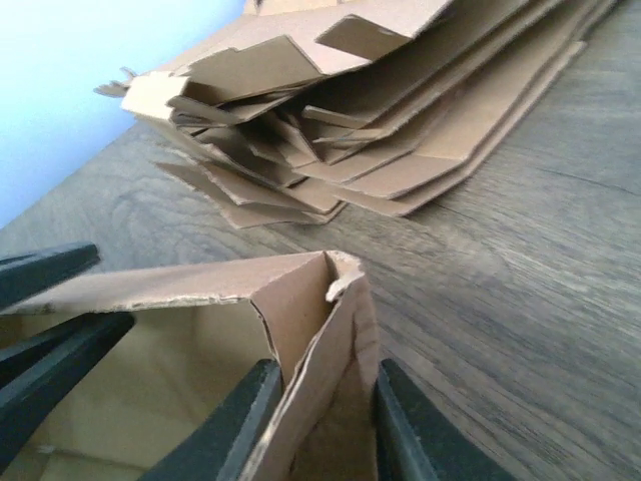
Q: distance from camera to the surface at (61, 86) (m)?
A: 0.580 m
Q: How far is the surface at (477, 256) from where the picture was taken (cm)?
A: 18.7 cm
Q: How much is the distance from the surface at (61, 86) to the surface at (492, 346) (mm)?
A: 680 mm
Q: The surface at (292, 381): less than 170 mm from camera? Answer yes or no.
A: yes
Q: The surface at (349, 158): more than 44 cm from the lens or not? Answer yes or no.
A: no
